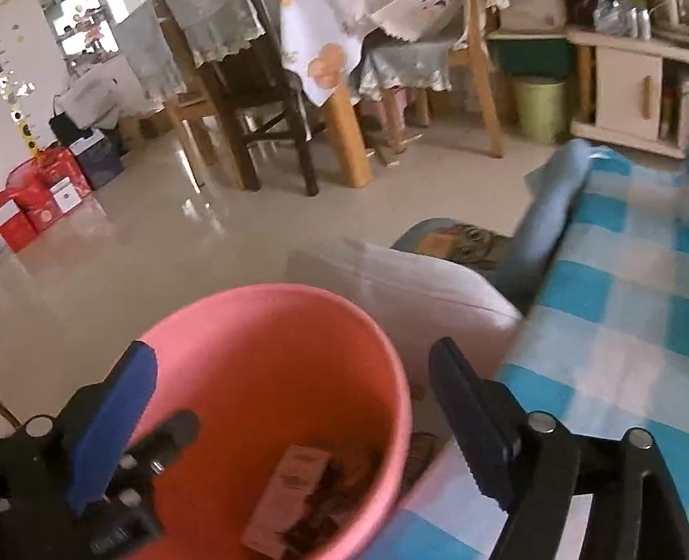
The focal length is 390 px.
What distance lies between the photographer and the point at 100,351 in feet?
3.522

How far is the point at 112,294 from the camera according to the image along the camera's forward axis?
1.297 m

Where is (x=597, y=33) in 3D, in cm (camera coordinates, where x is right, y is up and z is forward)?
(82.7, 72.3, 83.0)

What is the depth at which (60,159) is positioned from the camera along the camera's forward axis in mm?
2061

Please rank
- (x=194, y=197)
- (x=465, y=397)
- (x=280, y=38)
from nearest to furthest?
(x=465, y=397)
(x=280, y=38)
(x=194, y=197)

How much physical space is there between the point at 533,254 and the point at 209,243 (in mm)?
1257

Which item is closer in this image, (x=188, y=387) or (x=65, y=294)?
(x=188, y=387)

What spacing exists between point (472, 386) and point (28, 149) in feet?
10.570

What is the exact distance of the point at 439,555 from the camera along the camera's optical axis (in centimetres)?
15.9

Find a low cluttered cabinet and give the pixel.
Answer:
[627, 76]

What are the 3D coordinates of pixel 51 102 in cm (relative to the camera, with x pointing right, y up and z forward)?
(-220.0, 131.0, 208.0)

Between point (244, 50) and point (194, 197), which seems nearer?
point (244, 50)

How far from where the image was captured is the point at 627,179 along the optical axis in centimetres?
33.6

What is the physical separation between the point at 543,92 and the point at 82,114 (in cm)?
293.2

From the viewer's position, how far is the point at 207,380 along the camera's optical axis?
29.2cm

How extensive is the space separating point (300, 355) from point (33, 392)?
1284 millimetres

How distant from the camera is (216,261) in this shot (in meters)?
1.273

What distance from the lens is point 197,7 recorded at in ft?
3.047
